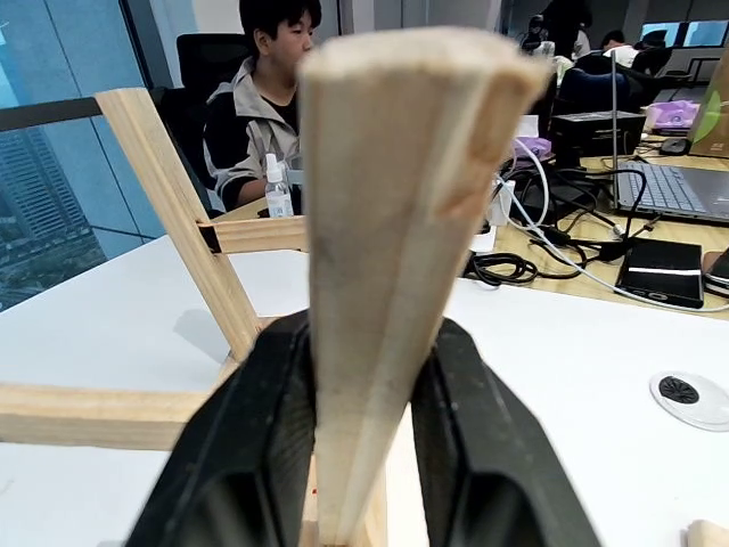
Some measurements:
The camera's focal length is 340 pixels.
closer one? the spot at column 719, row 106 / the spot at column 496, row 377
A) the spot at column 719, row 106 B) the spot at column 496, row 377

B

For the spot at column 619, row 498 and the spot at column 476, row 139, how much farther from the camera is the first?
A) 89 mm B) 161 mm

B

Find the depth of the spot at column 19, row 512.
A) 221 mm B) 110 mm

A

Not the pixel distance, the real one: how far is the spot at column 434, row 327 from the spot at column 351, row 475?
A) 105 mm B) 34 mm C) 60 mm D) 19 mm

C

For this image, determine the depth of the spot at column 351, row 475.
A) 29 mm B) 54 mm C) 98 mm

C

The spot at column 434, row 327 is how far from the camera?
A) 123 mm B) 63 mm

B

